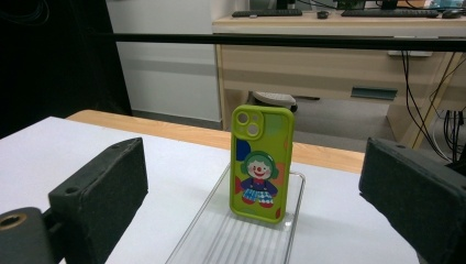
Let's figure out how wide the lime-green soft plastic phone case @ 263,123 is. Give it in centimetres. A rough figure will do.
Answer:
Probably around 7 cm.
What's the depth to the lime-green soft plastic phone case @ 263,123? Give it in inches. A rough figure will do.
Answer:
Roughly 11 in from the viewpoint.
